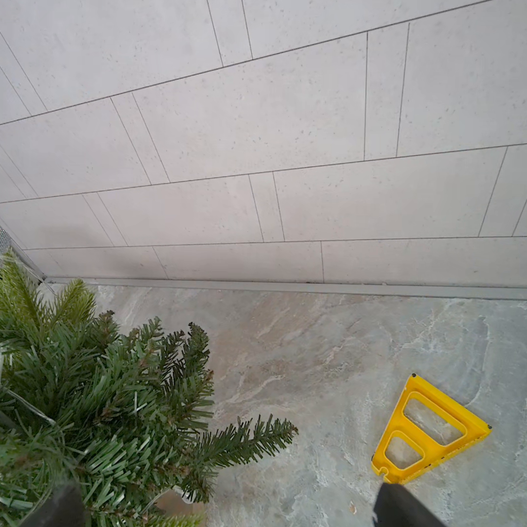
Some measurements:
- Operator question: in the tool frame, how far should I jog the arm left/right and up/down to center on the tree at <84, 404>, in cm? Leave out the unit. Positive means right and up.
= [-9.6, -6.2]
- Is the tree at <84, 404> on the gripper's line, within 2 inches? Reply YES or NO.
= NO
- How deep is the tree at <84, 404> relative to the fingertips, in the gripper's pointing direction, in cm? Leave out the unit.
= 10.5
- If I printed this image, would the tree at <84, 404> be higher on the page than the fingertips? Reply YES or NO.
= YES
